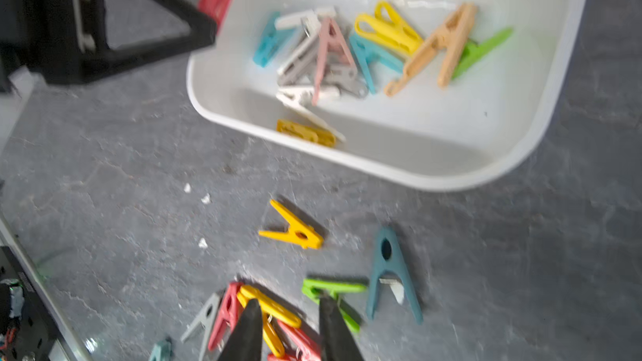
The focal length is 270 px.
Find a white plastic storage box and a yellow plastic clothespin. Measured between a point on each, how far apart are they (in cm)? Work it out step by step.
White plastic storage box: at (435, 139), depth ≈ 19.8 cm
Yellow plastic clothespin: at (393, 35), depth ≈ 21.1 cm
Offset across the image ≈ 8.2 cm
Depth offset = 21.1 - 19.8 = 1.3 cm
Straight-line distance = sqrt(offset across the image^2 + depth offset^2) = sqrt(8.2^2 + 1.3^2) = 8.3 cm
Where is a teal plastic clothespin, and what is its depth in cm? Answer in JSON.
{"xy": [370, 52], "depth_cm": 22.2}
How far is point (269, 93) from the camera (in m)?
0.27
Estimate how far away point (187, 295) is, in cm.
25.9
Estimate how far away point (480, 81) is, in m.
0.19
